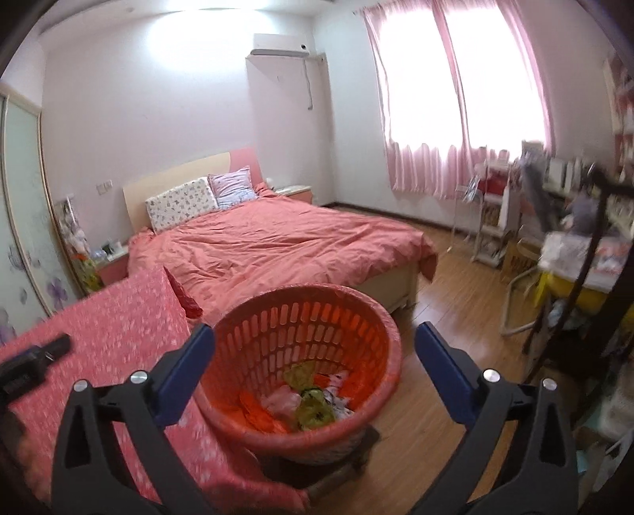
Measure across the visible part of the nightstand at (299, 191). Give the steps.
Physical size ≈ 37.4 cm
Edges: (281, 187), (312, 195)
Size in the image = √((312 - 281)² + (195 - 187)²) = 32 px
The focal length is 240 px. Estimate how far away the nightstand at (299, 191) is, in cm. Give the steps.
Distance = focal length · physical size / size in the image = 240 · 37.4 / 32 = 280.5 cm
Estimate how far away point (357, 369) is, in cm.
39.5
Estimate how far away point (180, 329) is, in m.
0.36
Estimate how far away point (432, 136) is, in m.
1.93
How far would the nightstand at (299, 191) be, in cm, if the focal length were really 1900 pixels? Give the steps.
Distance = focal length · physical size / size in the image = 1900 · 37.4 / 32 = 2220.6 cm
